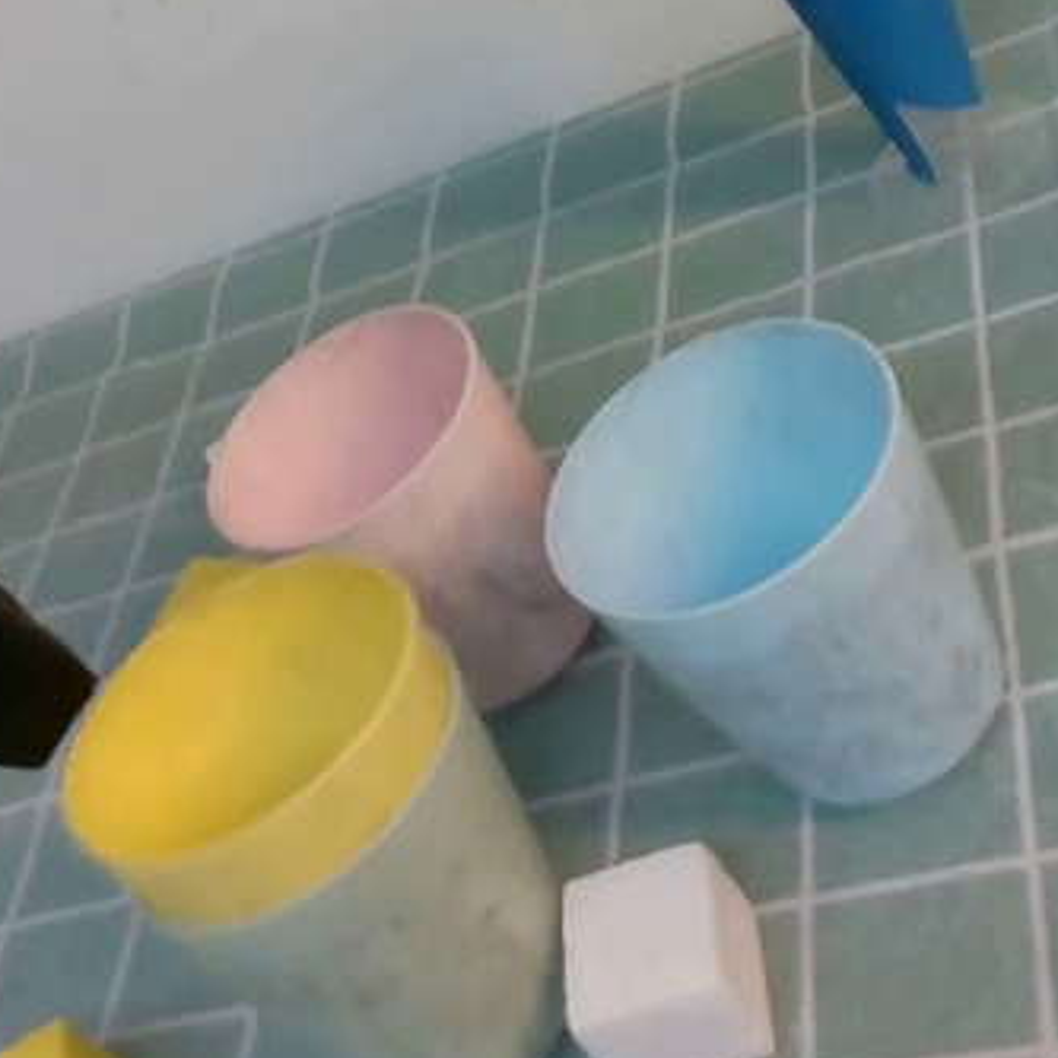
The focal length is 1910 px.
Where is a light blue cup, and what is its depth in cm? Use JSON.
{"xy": [748, 519], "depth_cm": 42.9}
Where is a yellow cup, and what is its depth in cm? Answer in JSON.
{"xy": [252, 745], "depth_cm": 40.8}
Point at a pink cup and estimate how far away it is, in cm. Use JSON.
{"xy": [379, 449], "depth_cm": 50.4}
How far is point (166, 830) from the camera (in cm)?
39.0
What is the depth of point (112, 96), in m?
0.71
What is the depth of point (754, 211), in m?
0.56
